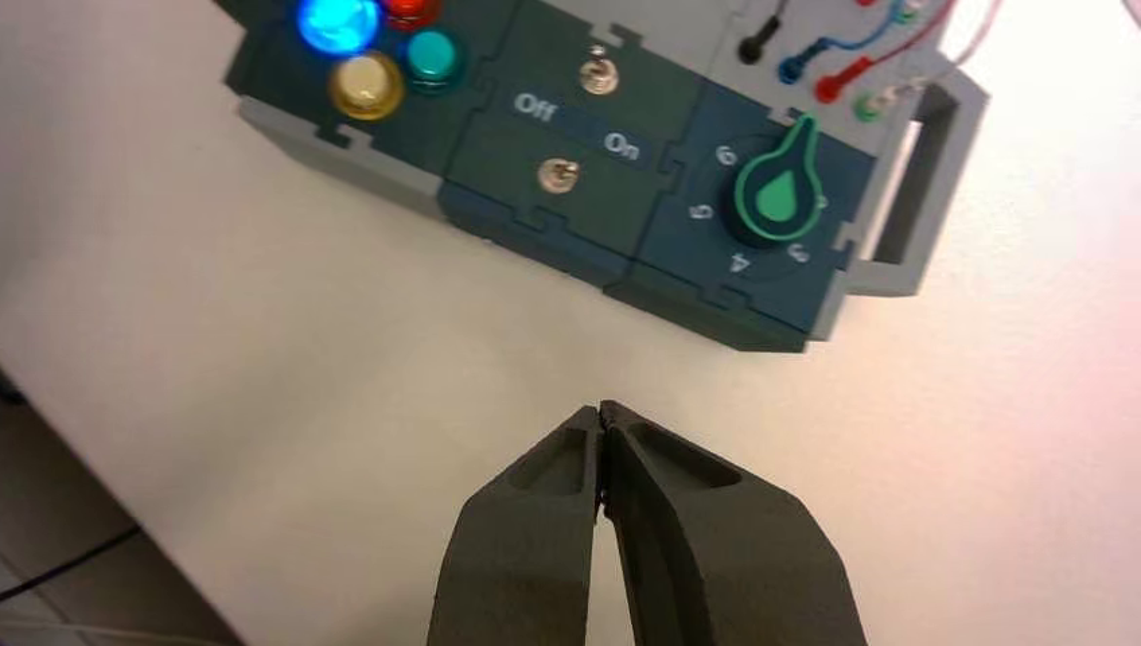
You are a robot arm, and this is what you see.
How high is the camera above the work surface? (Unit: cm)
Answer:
about 36.2 cm
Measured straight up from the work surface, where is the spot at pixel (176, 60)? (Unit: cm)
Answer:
about 0.0 cm
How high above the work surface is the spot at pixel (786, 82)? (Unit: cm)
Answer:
about 8.8 cm
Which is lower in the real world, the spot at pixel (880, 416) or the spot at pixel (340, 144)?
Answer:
the spot at pixel (880, 416)
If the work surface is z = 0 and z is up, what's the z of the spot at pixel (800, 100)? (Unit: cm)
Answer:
about 8.6 cm
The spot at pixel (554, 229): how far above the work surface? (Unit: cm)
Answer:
about 8.6 cm
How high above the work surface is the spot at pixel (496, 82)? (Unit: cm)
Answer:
about 8.7 cm
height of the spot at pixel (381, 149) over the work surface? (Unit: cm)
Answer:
about 8.7 cm
